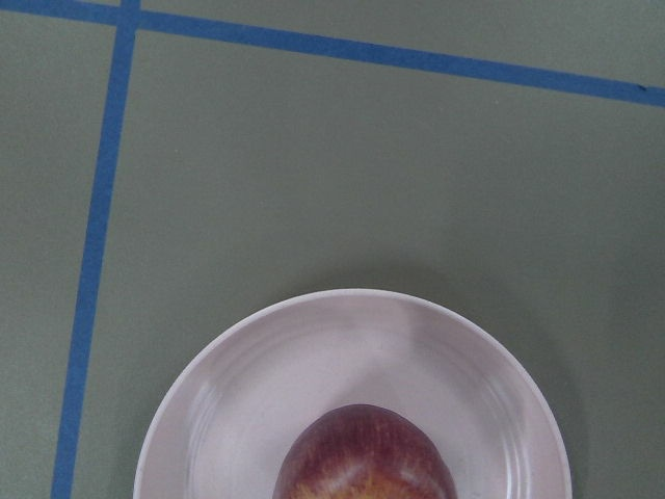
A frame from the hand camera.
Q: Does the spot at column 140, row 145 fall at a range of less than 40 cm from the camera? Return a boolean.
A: True
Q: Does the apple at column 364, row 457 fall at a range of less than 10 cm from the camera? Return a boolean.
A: False
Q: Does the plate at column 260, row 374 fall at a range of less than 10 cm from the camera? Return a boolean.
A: False
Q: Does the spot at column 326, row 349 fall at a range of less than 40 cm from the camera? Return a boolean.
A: True
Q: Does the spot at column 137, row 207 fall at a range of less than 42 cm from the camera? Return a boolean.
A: True
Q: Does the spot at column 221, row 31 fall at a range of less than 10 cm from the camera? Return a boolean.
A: False
